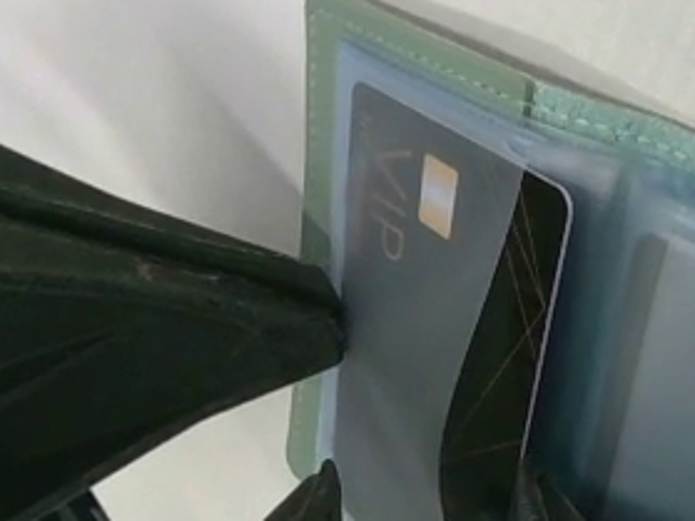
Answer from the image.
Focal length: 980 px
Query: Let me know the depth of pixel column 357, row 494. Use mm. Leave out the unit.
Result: 195
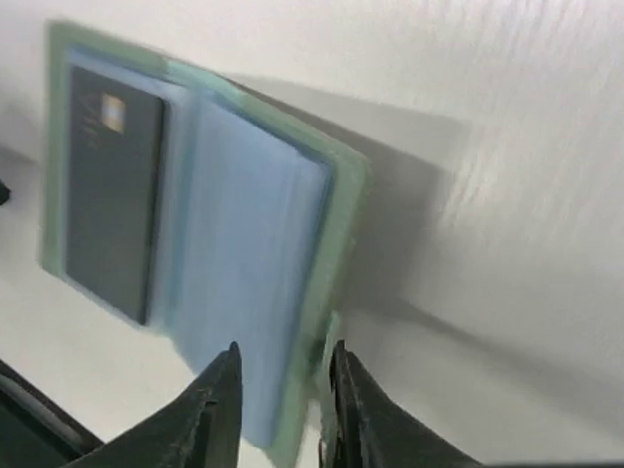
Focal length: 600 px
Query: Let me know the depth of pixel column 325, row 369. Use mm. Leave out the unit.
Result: 172
